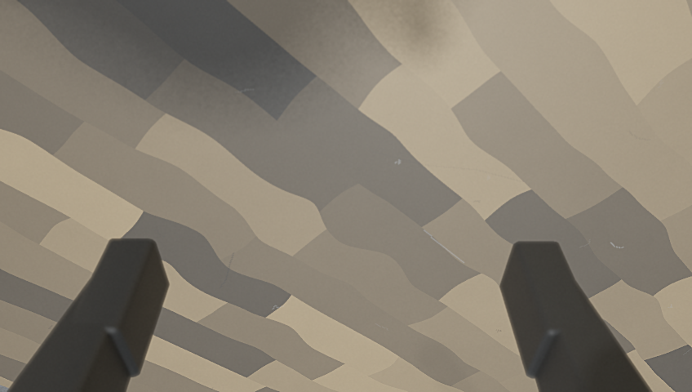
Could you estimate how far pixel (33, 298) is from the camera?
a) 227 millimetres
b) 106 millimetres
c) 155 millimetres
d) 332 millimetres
a) 227 millimetres
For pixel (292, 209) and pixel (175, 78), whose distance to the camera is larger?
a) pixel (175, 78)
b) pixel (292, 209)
b) pixel (292, 209)
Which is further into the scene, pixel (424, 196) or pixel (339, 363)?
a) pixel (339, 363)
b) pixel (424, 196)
a) pixel (339, 363)
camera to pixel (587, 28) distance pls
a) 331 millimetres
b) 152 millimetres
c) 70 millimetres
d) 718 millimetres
b) 152 millimetres
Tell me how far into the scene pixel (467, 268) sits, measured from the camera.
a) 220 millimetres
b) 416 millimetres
a) 220 millimetres
